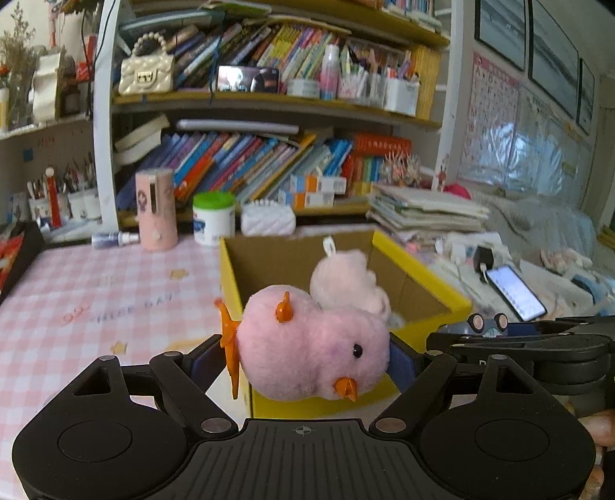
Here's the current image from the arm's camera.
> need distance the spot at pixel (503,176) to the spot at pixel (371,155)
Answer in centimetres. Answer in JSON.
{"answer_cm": 117.0}
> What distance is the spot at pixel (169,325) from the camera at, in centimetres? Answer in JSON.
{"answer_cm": 39.1}
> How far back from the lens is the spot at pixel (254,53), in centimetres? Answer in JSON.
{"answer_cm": 63.7}
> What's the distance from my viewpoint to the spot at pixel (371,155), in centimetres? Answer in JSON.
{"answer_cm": 91.4}
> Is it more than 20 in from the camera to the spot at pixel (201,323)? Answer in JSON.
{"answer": false}
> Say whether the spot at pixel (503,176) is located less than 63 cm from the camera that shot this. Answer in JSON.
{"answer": false}
